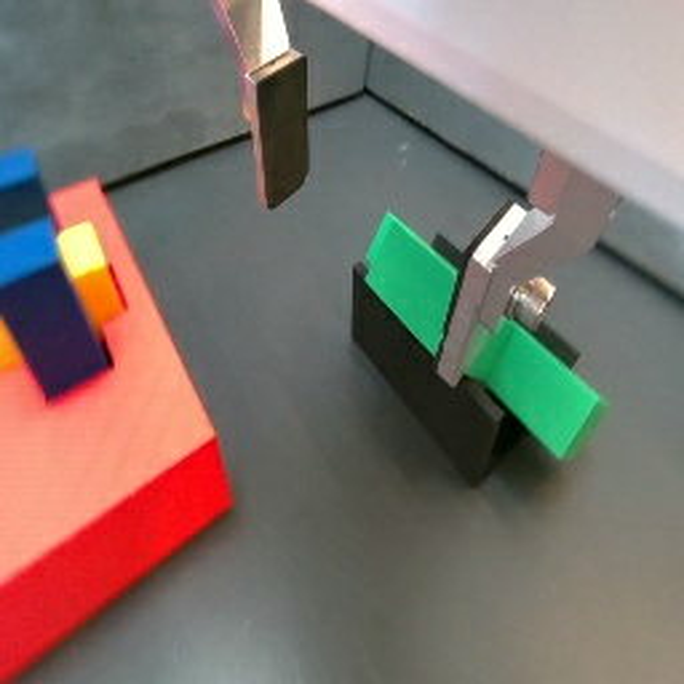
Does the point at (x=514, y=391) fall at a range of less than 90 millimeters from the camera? no
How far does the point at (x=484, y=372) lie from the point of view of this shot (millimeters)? 239 millimeters
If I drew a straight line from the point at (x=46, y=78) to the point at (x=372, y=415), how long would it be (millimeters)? 399 millimeters
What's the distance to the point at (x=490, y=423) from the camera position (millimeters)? 215 millimeters
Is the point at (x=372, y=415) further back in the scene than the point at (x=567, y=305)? no
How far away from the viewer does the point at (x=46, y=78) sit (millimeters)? 400 millimeters
